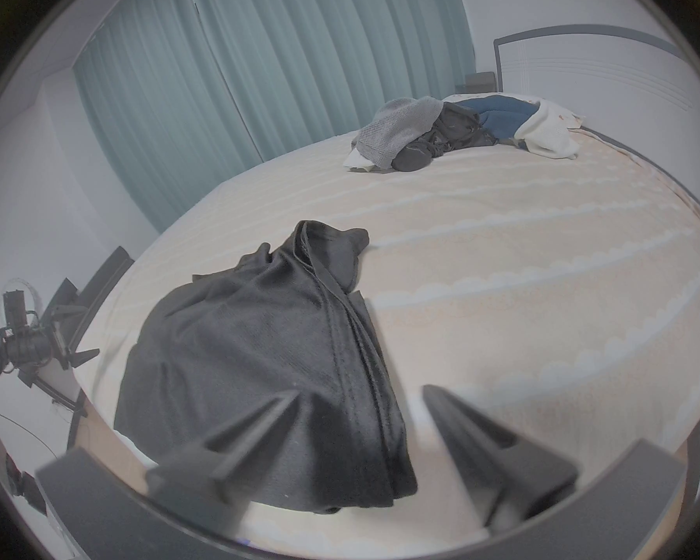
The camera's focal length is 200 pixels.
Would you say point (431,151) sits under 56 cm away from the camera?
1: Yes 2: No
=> 1
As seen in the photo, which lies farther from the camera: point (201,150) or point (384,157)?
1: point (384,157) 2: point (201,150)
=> 2
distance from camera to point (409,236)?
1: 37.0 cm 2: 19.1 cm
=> 2
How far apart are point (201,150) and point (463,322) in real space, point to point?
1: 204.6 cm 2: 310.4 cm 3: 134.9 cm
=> 1
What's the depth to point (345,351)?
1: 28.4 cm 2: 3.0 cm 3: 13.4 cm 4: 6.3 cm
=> 3
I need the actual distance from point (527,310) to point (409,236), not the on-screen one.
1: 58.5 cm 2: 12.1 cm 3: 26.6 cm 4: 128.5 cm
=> 2
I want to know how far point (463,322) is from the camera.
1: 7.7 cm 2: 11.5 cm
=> 2
